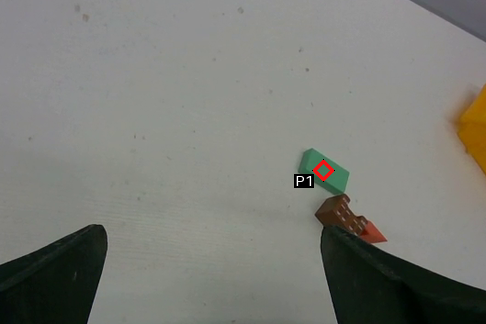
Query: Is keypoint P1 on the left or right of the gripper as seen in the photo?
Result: right
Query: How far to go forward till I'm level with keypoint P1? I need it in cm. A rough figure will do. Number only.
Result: 21
